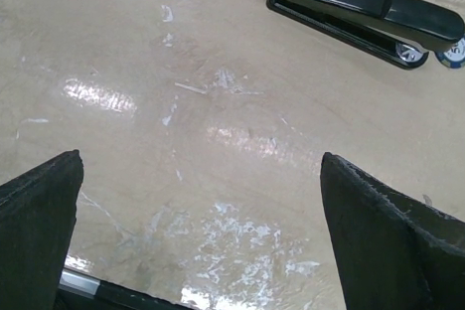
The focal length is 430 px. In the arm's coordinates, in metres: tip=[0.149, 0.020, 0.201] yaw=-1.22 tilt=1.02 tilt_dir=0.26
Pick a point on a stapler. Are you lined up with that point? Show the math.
Stapler: at (391, 24)
Spot straight below the gripper: (175, 163)
Offset right in the picture ≈ 0.156 m
Offset up in the picture ≈ 0.103 m
Picture right, in the arm's axes = (cos(yaw), sin(yaw)) = (cos(-1.22), sin(-1.22)) = (0.344, -0.939)
Picture up, in the arm's axes = (-sin(yaw), cos(yaw)) = (0.939, 0.344)
Move = offset right · picture right + offset up · picture up = 0.156 · (0.344, -0.939) + 0.103 · (0.939, 0.344) = (0.150, -0.111) m
New position = tip + move = (0.149, 0.020) + (0.150, -0.111) = (0.299, -0.091) m
Length of the move = √(0.150² + (-0.111)²) = 0.187 m
Lined up (within 0.02 m)? 0.187 ≥ 0.02, so no
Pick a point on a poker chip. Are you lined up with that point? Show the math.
Poker chip: at (453, 63)
Spot straight below the gripper: (175, 163)
Offset right in the picture ≈ 0.252 m
Offset up in the picture ≈ 0.091 m
Picture right, in the arm's axes = (cos(yaw), sin(yaw)) = (cos(-1.22), sin(-1.22)) = (0.344, -0.939)
Picture up, in the arm's axes = (-sin(yaw), cos(yaw)) = (0.939, 0.344)
Move = offset right · picture right + offset up · picture up = 0.252 · (0.344, -0.939) + 0.091 · (0.939, 0.344) = (0.172, -0.205) m
New position = tip + move = (0.149, 0.020) + (0.172, -0.205) = (0.321, -0.185) m
Length of the move = √(0.172² + (-0.205)²) = 0.268 m
Lined up (within 0.02 m)? 0.268 ≥ 0.02, so no
